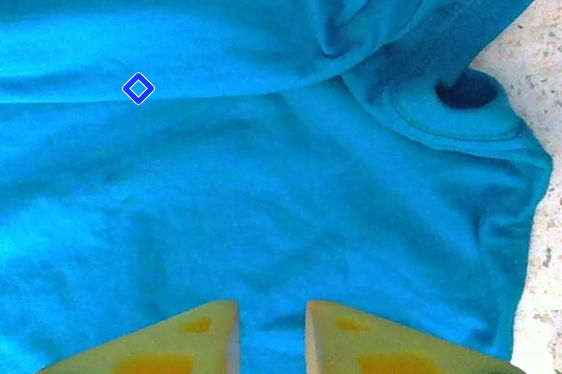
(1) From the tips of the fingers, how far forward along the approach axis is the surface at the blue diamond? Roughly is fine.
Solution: 0.14 m.
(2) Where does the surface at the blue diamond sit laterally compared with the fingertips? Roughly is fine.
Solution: Left by 0.06 m.
